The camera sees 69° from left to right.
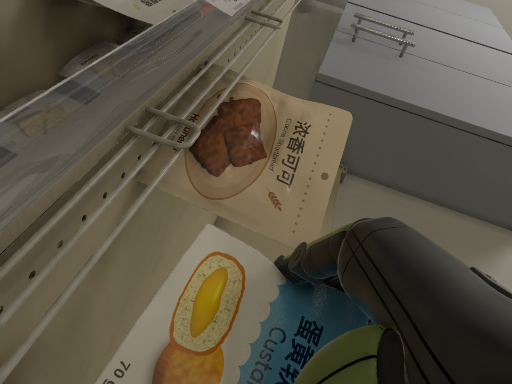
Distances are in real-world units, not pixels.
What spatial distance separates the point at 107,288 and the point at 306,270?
0.575 feet

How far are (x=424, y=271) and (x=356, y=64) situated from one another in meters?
0.848

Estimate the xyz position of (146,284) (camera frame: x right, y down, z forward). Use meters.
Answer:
(-0.112, 0.094, 0.377)

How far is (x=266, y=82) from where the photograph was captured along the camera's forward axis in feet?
2.260

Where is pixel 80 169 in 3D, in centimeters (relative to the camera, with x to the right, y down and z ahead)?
(-8.8, -1.1, 18.5)

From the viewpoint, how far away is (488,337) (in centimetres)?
7.1

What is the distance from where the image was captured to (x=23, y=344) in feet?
0.410

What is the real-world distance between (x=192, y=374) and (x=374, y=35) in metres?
1.083

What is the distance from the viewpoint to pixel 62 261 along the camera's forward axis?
0.199 m

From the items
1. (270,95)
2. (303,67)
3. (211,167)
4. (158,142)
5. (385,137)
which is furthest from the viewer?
(303,67)

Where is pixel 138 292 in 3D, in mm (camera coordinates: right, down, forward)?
(-114, 98, 360)

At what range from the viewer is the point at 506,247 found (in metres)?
0.847

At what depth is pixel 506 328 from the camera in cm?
7.2

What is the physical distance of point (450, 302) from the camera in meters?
0.083

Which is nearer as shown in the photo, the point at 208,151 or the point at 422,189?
the point at 208,151

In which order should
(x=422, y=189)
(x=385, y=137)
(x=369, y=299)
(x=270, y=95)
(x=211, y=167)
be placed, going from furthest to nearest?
(x=422, y=189) → (x=385, y=137) → (x=270, y=95) → (x=211, y=167) → (x=369, y=299)

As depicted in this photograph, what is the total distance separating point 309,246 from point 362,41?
0.949m

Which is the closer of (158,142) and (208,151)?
(158,142)

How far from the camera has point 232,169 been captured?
270mm

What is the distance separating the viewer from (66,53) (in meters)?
0.496

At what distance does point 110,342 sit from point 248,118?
232 millimetres

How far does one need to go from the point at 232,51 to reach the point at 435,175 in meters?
0.657

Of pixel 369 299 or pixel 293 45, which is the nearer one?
pixel 369 299
